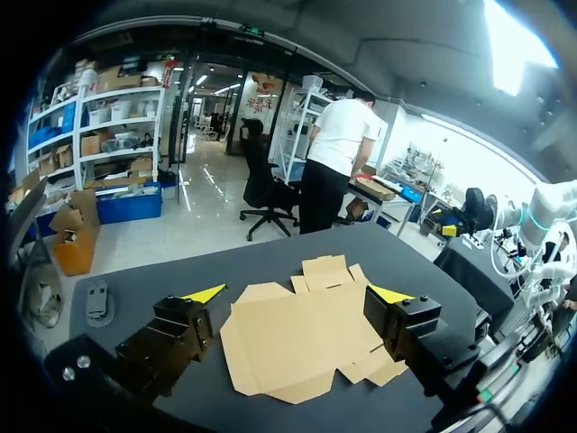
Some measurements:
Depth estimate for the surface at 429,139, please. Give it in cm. 349.7 cm
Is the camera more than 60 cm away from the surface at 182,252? yes
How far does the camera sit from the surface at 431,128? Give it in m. 3.387 m
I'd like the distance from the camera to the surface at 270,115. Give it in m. 2.762 m
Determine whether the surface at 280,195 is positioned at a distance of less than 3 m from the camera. yes
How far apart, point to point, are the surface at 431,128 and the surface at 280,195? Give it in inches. 172.2 in
